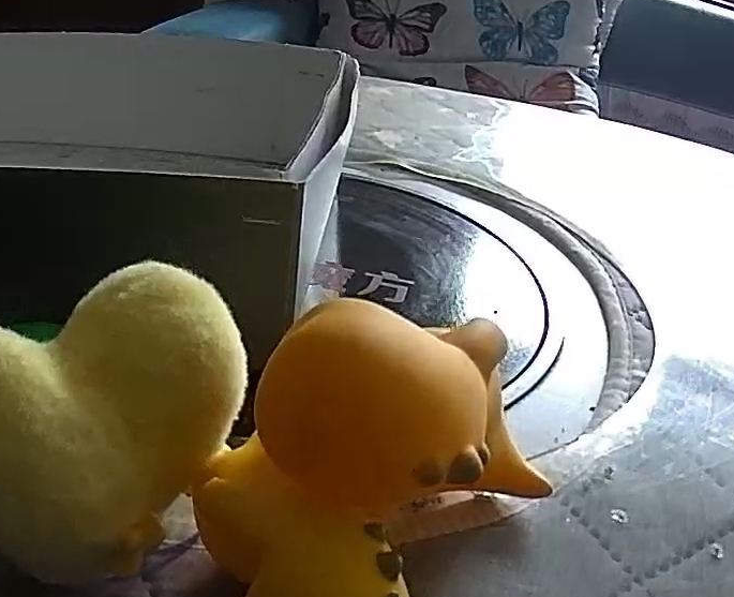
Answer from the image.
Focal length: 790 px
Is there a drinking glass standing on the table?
No, there is no drinking glass on the table.
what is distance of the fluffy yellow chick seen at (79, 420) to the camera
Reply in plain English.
It's roughly 6.4 in from the lens.
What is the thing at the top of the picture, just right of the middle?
A butterfly-patterned cushion
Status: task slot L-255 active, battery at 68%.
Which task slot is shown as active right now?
The active task slot is L-255.
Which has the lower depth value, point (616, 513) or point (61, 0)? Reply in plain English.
Going with point (616, 513).
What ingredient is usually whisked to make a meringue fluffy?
Egg whites
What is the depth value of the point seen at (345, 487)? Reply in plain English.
The point seen at (345, 487) sits about 6.6 in away.
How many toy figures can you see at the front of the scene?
There are two toy figures at the front.
